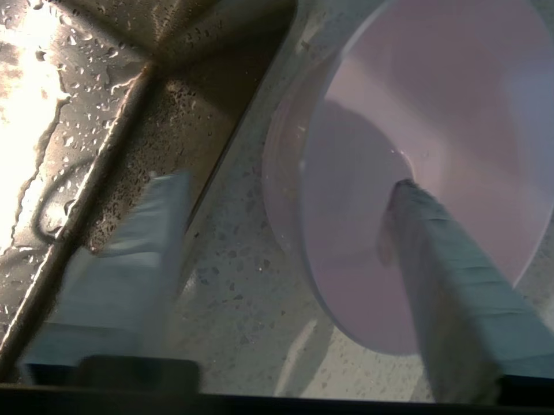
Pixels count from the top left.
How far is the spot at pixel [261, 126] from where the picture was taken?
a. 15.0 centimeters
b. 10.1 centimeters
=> a. 15.0 centimeters
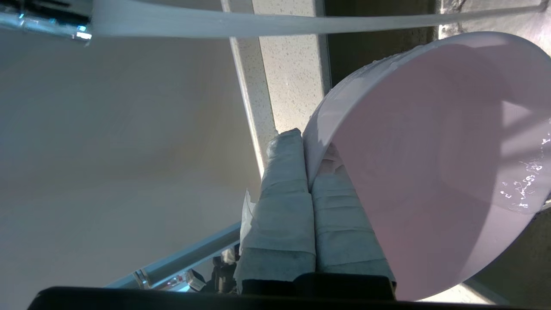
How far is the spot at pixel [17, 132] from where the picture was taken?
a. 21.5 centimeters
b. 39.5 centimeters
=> b. 39.5 centimeters
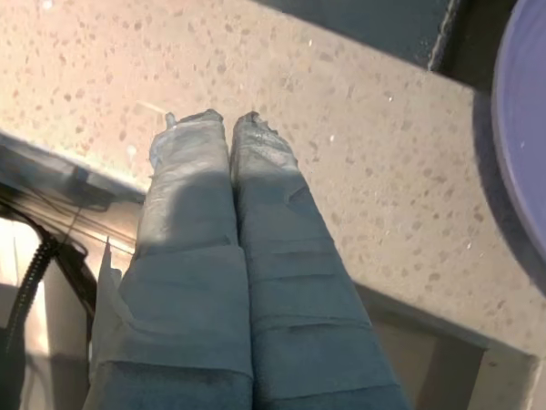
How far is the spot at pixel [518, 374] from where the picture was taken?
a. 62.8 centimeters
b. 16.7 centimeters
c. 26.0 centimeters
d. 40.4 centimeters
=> c. 26.0 centimeters
